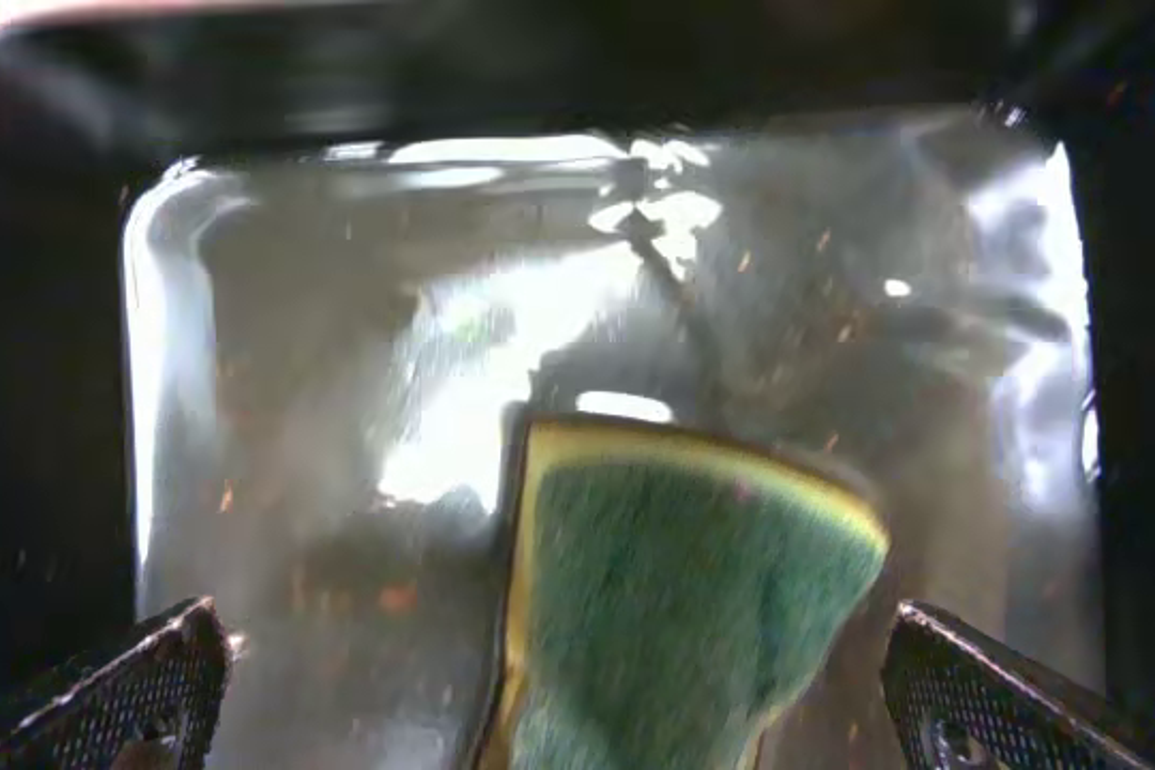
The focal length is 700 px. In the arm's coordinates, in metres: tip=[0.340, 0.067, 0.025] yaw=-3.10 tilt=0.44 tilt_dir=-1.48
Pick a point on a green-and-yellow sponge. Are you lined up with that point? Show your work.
Green-and-yellow sponge: pixel (698, 589)
Spot straight below the gripper: (553, 598)
Offset right in the image ≈ 0.023 m
Offset up in the image ≈ 0.002 m
Image right, in the arm's axes = (cos(yaw), sin(yaw)) = (cos(-3.10), sin(-3.10)) = (-0.999, -0.042)
Image up, in the arm's axes = (-sin(yaw), cos(yaw)) = (0.042, -0.999)
Move = offset right × image right + offset up × image up = 0.023 × (-0.999, -0.042) + 0.002 × (0.042, -0.999) = (-0.023, -0.003) m
New position = tip + move = (0.340, 0.067) + (-0.023, -0.003) = (0.317, 0.064) m
Distance to move = √((-0.023)² + (-0.003)²) = 0.023 m
Lined up (within 0.02 m)? 0.023 ≥ 0.02, so no
